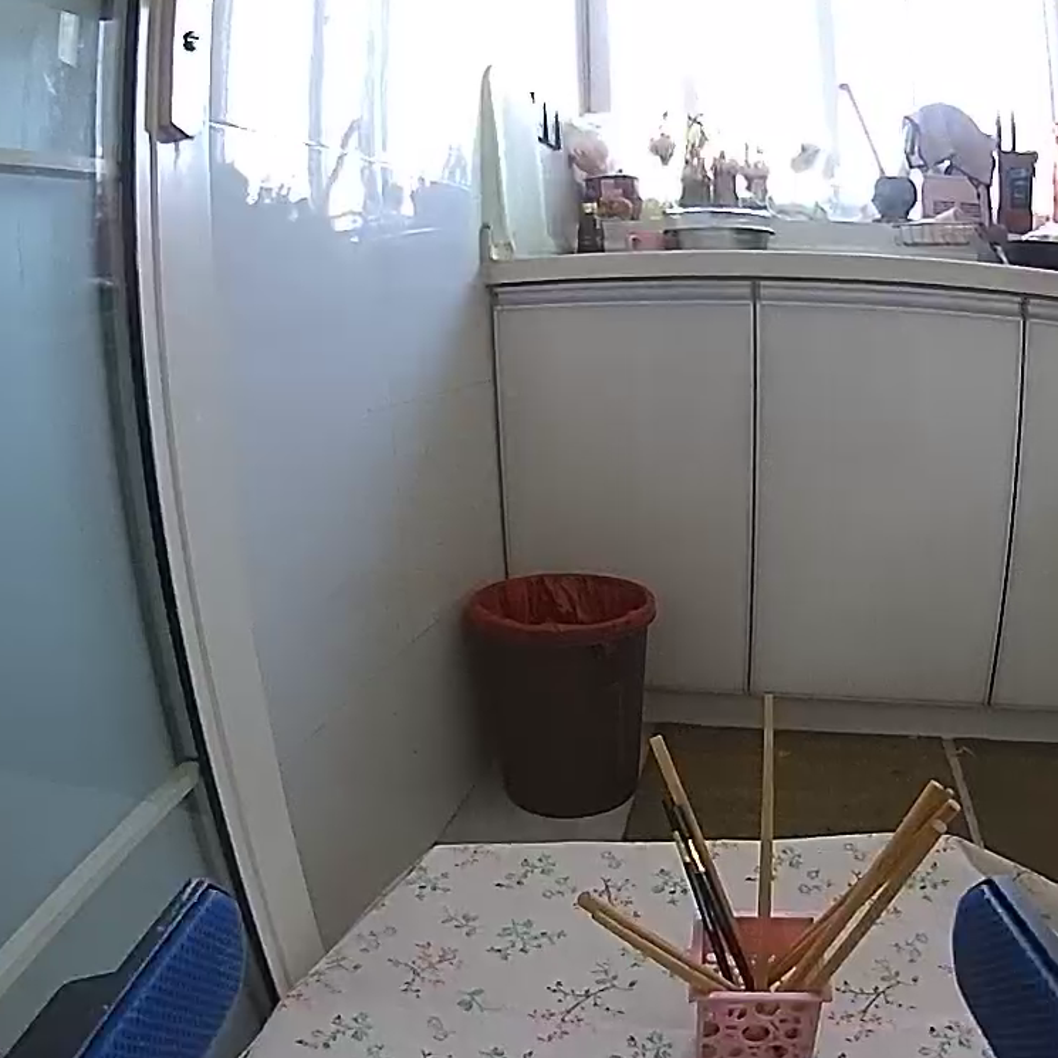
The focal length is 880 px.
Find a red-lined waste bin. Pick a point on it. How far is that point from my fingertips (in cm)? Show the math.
Where the fingertips would meet: at (602, 875), depth ≈ 13.1 cm
Red-lined waste bin: at (560, 645), depth ≈ 112.7 cm
Ahead = object depth − fingertip depth = 112.7 − 13.1 = 99.6 cm
Right of the fingertips ≈ -5.6 cm
Down from the fingertips ≈ -3.7 cm
Straight-line distance = √(ahead² + right² + down²) = √(99.6² + (-5.6)² + (-3.7)²) = 99.8 cm
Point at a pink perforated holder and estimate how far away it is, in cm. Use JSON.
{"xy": [757, 1043], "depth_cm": 45.1}
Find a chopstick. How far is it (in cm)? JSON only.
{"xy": [607, 913], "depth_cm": 37.8}
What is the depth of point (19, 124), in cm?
29.8
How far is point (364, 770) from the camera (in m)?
0.97
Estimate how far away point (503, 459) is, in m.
1.35
